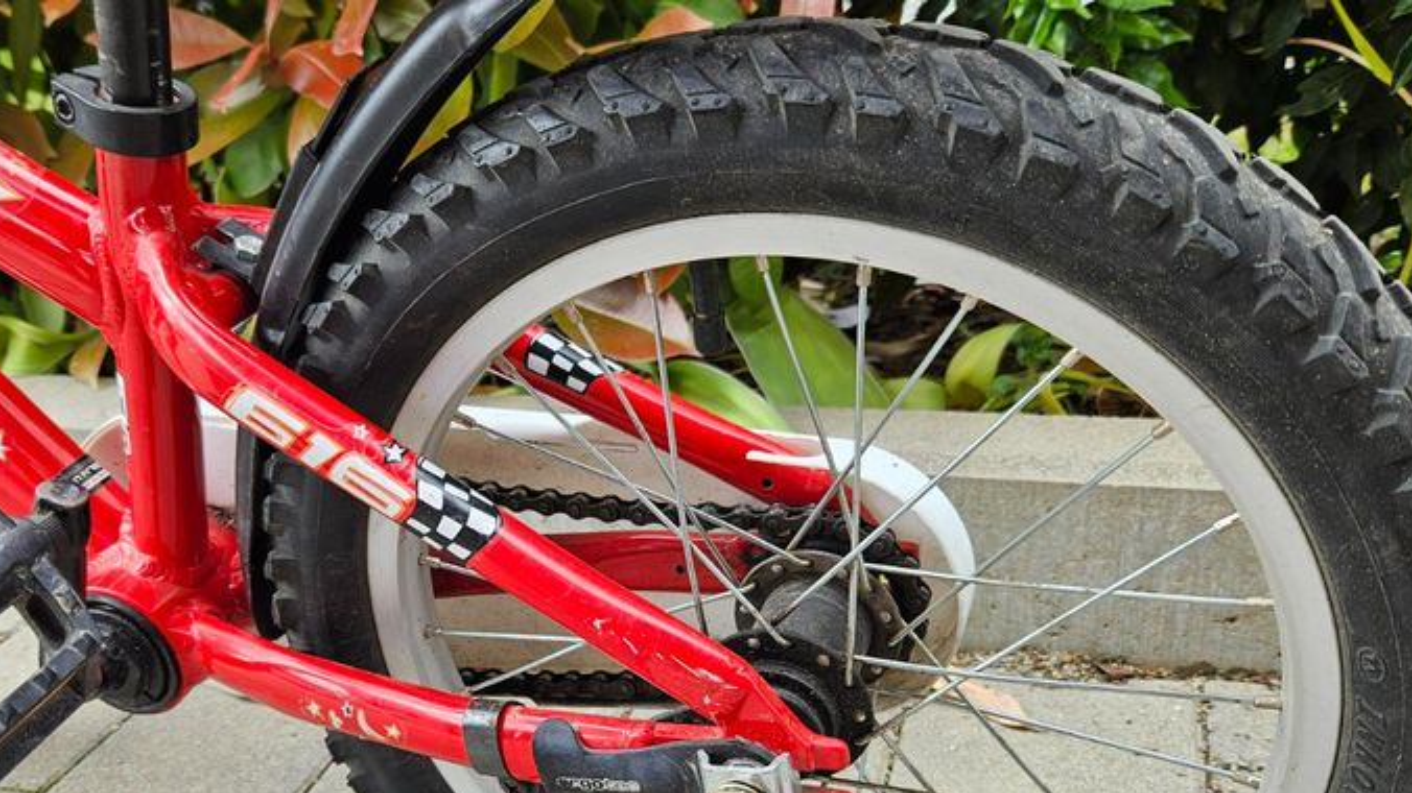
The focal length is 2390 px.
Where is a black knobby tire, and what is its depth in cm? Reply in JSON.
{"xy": [1112, 251], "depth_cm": 71.4}
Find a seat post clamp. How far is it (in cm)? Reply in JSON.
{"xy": [124, 119], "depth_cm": 79.6}
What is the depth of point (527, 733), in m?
0.795
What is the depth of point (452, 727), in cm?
80.5
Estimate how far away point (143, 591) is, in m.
0.865
